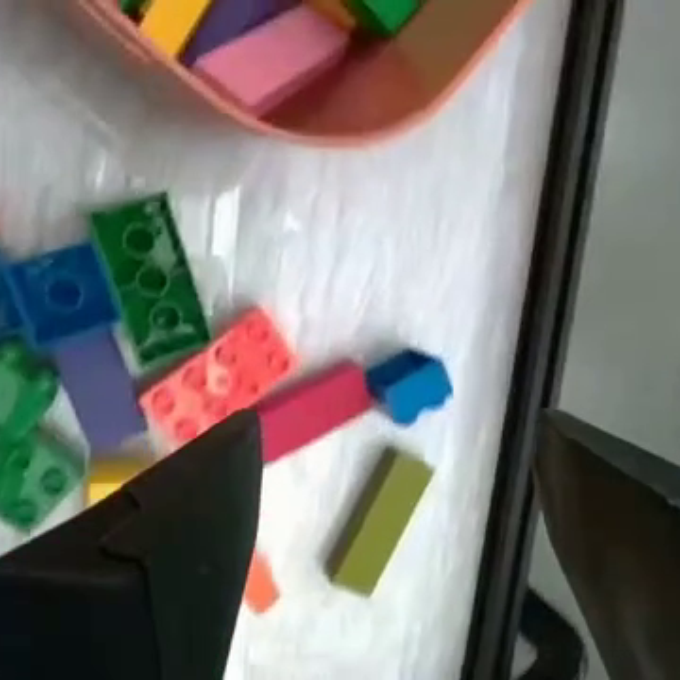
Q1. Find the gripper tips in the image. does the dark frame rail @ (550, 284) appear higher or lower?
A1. higher

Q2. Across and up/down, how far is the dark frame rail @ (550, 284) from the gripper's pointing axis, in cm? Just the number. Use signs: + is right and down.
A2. (+10.4, +3.0)

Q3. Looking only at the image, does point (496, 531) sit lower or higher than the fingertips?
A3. lower

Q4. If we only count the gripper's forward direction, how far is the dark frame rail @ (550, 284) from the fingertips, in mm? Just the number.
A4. 214

